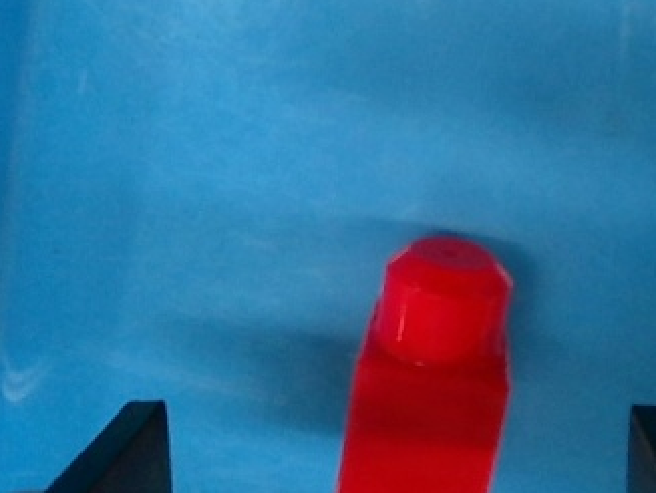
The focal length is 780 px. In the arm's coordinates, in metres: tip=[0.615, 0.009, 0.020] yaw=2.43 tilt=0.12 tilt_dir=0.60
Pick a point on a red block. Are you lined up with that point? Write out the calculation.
Red block: pixel (429, 391)
Going straight down, the gripper lands at: (398, 452)
Offset right in the image ≈ 0.008 m
Offset up in the image ≈ 0.016 m
Image right, in the arm's axes = (cos(yaw), sin(yaw)) = (cos(2.43), sin(2.43)) = (-0.757, 0.653)
Image up, in the arm's axes = (-sin(yaw), cos(yaw)) = (-0.653, -0.757)
Move = offset right × image right + offset up × image up = 0.008 × (-0.757, 0.653) + 0.016 × (-0.653, -0.757) = (-0.017, -0.007) m
Goal = tip + move = (0.615, 0.009) + (-0.017, -0.007) = (0.598, 0.002) m
Distance to move = √((-0.017)² + (-0.007)²) = 0.018 m
Lined up (within 0.02 m)? 0.018 < 0.02, so yes
